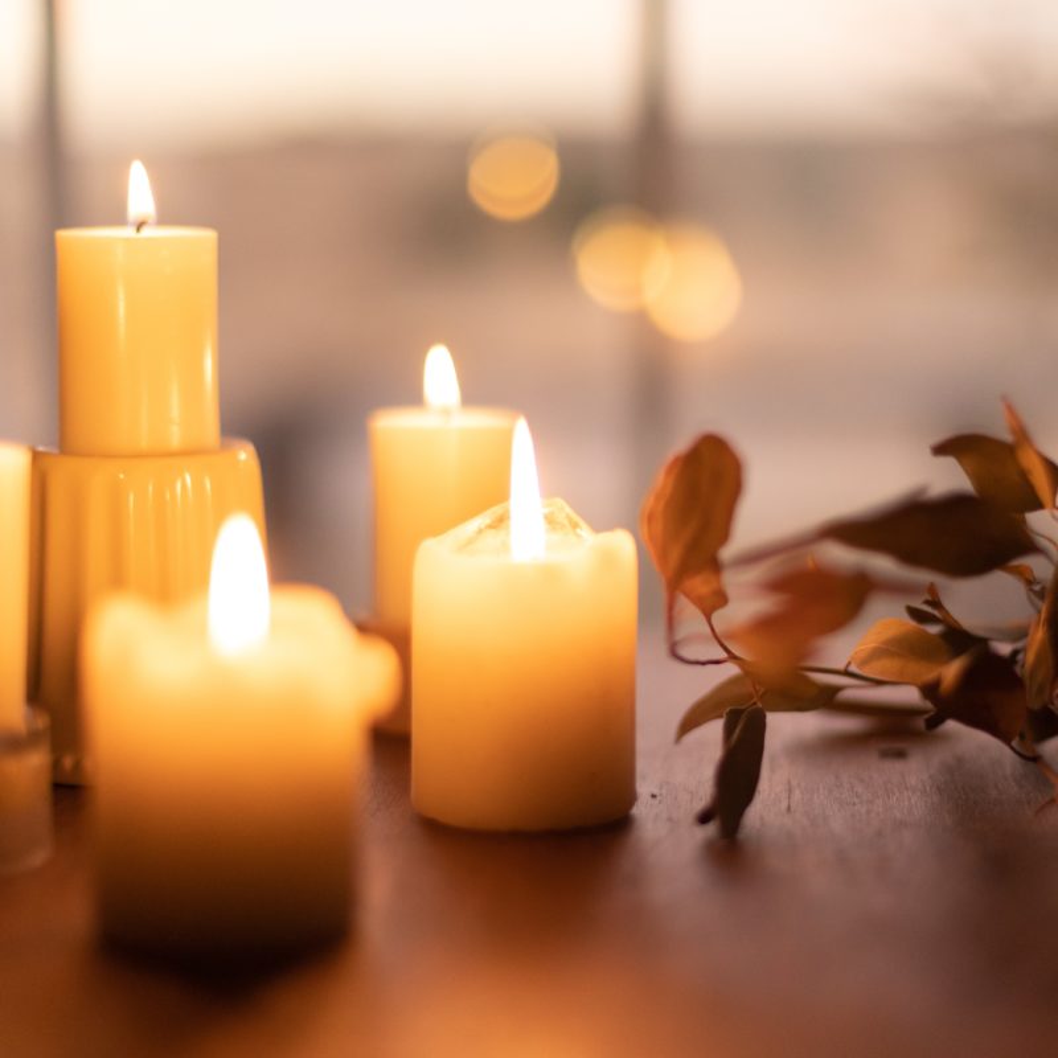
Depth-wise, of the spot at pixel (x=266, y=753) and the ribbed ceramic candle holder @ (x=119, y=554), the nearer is the spot at pixel (x=266, y=753).
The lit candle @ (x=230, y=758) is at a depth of 67.8 centimetres.
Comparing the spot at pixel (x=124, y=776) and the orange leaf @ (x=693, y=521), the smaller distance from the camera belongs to the spot at pixel (x=124, y=776).
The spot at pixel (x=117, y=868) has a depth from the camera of 68.5 centimetres.
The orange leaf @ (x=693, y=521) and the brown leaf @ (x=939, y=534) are 7.9 centimetres apart.
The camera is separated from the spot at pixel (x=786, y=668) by 80.4 centimetres.
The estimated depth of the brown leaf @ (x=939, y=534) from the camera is 80.8 centimetres.
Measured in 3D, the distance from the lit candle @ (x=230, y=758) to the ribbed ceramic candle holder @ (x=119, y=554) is 17.5 centimetres.
